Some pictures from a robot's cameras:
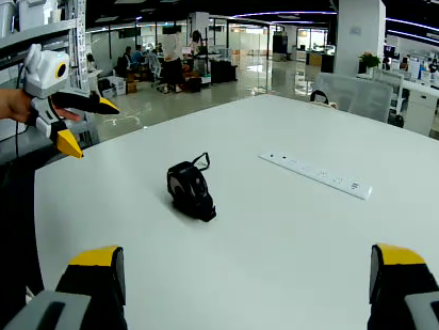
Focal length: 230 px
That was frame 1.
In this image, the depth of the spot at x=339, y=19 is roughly 395.0 centimeters.
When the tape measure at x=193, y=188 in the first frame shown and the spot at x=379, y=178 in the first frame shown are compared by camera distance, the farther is the spot at x=379, y=178 in the first frame shown.
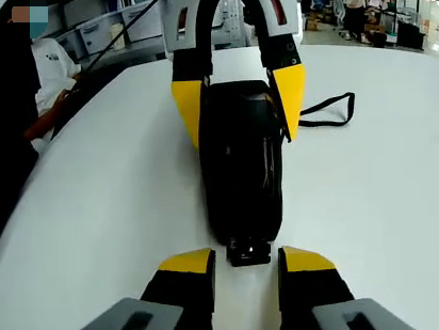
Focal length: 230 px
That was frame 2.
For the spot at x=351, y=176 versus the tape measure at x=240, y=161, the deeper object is the spot at x=351, y=176.
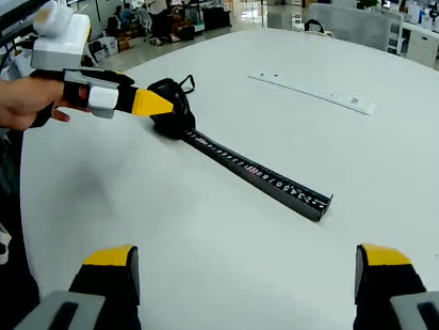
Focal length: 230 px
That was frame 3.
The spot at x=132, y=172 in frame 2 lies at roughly 21.5 centimeters from the camera.
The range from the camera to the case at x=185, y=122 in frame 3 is 34.3 centimeters.
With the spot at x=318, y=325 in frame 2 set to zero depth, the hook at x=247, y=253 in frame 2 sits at 7.6 centimeters.
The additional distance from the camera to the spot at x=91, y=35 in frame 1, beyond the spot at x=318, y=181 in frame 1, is 424.5 centimeters.
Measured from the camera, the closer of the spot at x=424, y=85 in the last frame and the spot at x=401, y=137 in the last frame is the spot at x=401, y=137 in the last frame.
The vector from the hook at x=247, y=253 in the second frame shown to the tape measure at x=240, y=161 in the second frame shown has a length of 5.5 centimeters.
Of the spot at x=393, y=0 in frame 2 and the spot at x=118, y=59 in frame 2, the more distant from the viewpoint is the spot at x=393, y=0 in frame 2.
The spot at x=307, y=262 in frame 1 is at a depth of 29.7 centimeters.
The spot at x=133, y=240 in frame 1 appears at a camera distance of 35.4 centimeters.
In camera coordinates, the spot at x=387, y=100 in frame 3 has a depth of 37.2 centimeters.
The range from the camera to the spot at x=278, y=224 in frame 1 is 37.4 centimeters.
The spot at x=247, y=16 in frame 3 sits 460.4 centimeters from the camera.
